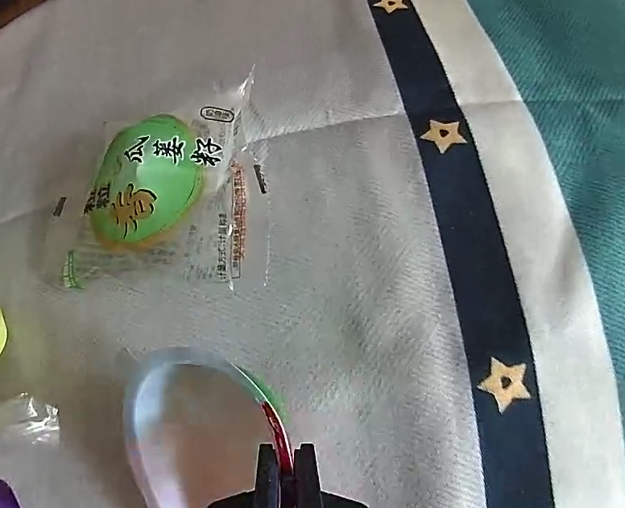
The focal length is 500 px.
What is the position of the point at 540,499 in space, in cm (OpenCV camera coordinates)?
(6.7, 6.7, 11.8)

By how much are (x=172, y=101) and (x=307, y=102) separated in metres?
0.07

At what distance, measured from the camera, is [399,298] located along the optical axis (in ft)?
0.51

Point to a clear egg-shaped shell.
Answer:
(188, 431)

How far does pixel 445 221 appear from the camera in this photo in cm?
16.1

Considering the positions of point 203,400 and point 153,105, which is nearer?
point 203,400

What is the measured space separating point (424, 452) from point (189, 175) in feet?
0.37

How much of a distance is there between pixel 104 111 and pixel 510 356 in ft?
0.70

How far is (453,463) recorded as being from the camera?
0.13 m

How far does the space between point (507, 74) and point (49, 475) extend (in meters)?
0.24

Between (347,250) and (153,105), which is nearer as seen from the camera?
(347,250)

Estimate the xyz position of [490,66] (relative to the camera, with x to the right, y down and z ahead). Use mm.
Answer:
(73, -80, 186)

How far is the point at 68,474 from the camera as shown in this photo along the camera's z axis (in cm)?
15.3

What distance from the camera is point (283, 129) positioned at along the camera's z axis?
193mm

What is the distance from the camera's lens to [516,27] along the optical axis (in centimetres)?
19.4

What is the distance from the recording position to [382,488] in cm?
13.0

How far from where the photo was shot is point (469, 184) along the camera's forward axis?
16.5 cm
